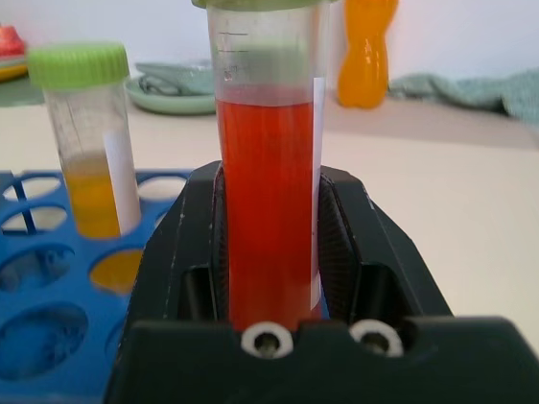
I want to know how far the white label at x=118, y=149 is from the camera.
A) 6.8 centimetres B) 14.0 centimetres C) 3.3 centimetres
B
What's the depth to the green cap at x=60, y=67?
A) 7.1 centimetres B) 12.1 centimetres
B
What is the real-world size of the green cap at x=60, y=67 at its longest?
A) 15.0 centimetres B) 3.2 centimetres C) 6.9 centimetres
B
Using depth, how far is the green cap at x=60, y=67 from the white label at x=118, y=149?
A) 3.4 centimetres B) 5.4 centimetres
A
